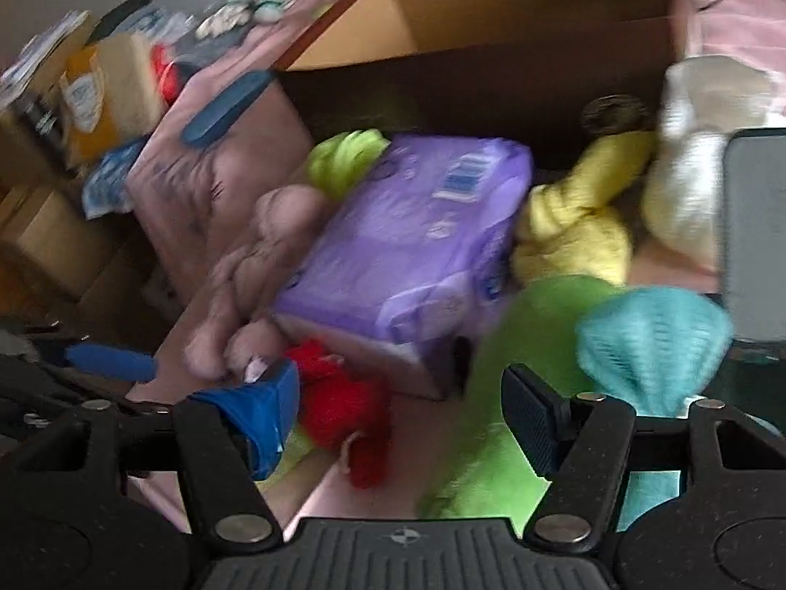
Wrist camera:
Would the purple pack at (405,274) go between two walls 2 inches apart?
no

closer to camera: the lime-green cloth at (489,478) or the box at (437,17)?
the lime-green cloth

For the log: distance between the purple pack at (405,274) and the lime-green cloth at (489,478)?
114 millimeters

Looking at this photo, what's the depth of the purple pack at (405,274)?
263 millimeters

